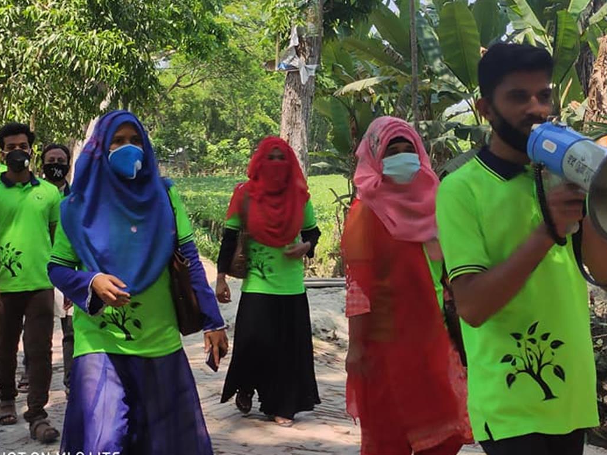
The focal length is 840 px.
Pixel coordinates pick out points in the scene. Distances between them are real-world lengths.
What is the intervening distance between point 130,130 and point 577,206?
2063mm

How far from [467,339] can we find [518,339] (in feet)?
0.67

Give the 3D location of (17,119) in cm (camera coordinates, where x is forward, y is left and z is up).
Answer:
(1119, 383, 145)

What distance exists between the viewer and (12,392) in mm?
5470

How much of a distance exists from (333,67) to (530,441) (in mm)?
12922

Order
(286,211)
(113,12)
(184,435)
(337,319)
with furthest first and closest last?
(113,12) → (337,319) → (286,211) → (184,435)

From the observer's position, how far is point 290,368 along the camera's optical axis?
225 inches

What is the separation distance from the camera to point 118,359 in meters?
3.32

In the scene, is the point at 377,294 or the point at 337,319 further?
the point at 337,319

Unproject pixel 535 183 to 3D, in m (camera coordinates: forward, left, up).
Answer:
(2.11, -0.59, 0.11)

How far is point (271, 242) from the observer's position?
5.56m

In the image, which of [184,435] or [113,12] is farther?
[113,12]

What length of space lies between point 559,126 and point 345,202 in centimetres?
1371

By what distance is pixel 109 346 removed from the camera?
333cm

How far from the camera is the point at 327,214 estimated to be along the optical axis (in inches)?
1118

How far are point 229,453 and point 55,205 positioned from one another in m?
2.00

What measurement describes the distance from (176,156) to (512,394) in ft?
167

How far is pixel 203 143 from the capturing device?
5074 cm

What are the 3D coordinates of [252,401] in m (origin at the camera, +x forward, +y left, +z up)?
(6.05, 0.37, -1.26)

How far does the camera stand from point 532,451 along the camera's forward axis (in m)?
2.27

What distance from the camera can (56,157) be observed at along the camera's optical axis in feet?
20.0

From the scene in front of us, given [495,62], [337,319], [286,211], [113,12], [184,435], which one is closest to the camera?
[495,62]

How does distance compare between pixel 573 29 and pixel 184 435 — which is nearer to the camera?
pixel 184 435
